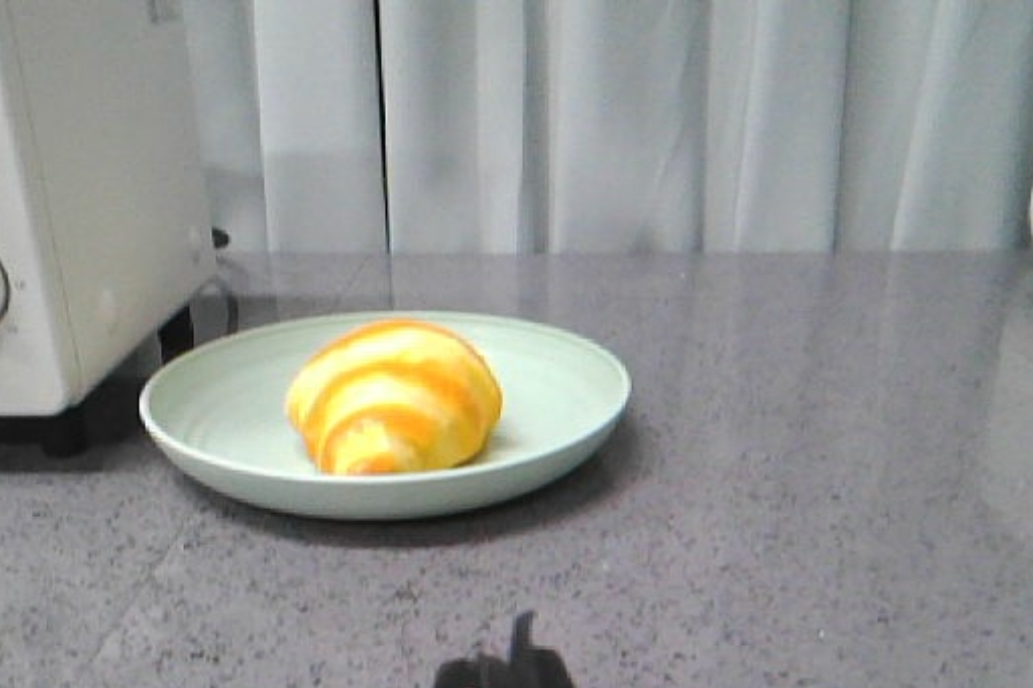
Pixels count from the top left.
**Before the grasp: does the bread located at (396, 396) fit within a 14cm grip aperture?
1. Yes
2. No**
1.

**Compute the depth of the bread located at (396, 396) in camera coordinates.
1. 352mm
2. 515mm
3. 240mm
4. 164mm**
1.

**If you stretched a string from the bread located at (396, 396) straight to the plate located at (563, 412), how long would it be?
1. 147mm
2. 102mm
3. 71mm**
2.

